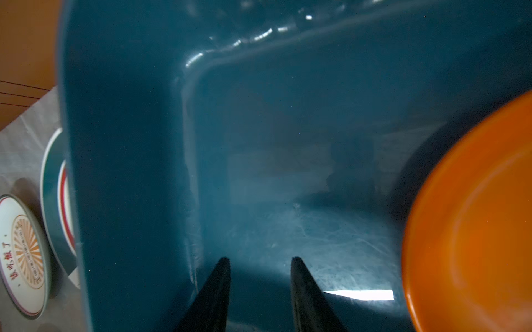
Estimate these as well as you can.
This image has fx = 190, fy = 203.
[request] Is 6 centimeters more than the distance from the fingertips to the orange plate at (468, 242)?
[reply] no
